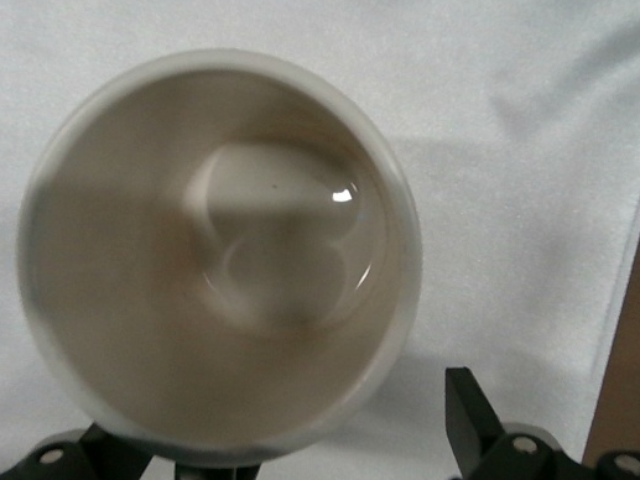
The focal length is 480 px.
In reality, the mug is 10 cm wide.
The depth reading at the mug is 19 cm.
